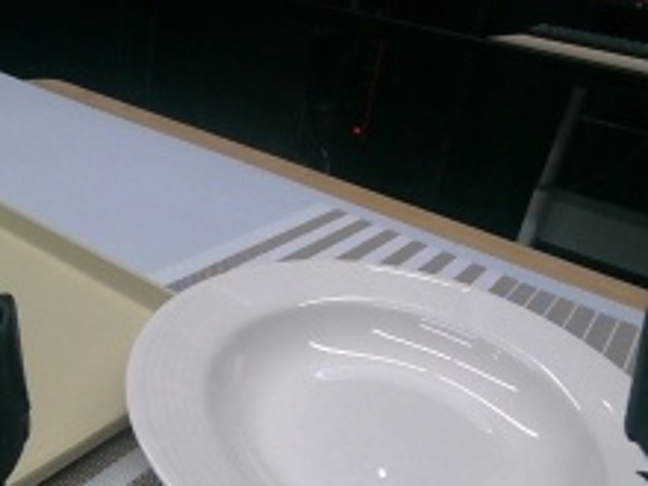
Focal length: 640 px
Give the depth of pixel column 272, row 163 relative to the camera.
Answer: 644 mm, roughly.
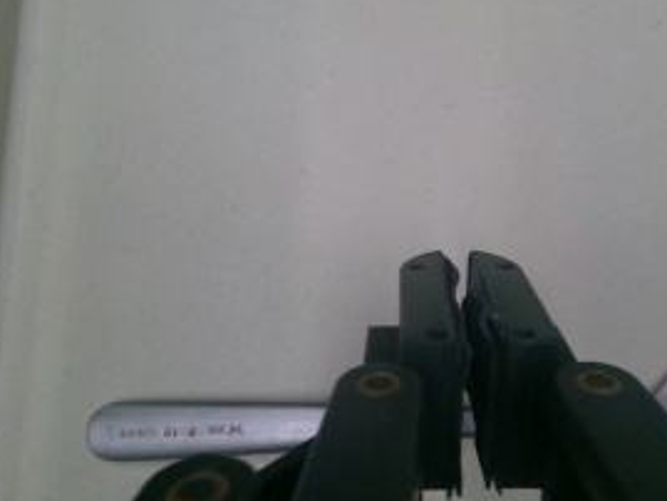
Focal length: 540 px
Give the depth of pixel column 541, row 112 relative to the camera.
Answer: 132 mm, roughly.
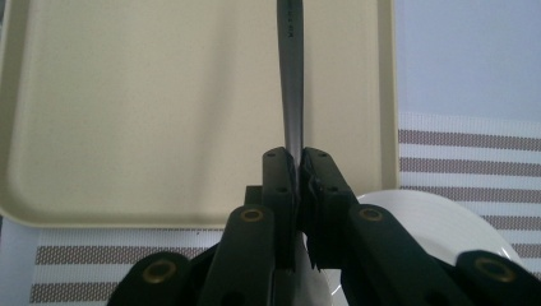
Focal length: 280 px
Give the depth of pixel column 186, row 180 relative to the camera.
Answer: 193 mm, roughly.
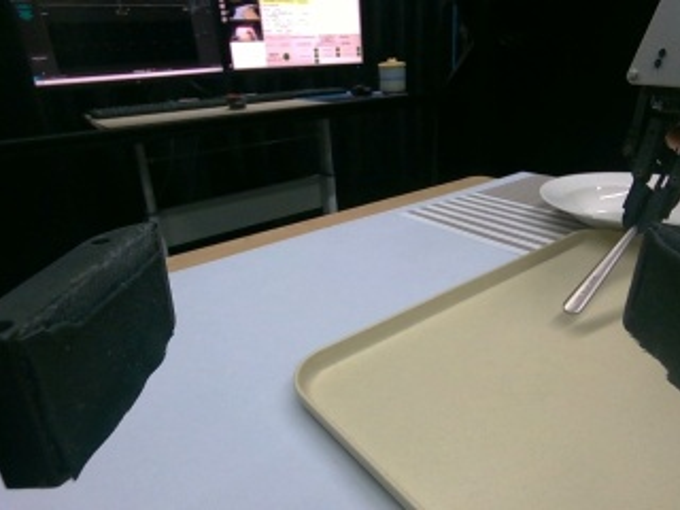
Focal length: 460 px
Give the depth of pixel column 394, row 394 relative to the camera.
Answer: 282 mm, roughly.
